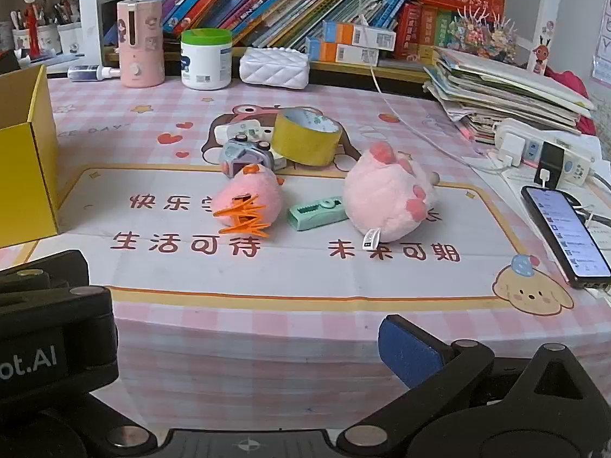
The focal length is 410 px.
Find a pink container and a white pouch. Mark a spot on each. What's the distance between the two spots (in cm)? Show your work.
Pink container: pixel (139, 41), depth ~ 64.9 cm
White pouch: pixel (274, 65), depth ~ 68.0 cm
Offset in the image plane ~ 24.3 cm
Depth offset = 68.0 - 64.9 = 3.1 cm
Distance = sqrt(offset in the image plane**2 + depth offset**2) = sqrt(24.3**2 + 3.1**2) = 24.5 cm
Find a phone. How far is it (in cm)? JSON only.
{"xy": [567, 236], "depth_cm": 35.7}
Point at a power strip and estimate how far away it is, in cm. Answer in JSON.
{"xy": [575, 168], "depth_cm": 46.3}
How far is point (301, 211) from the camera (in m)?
0.39
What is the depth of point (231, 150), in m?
0.43
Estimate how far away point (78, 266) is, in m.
0.12
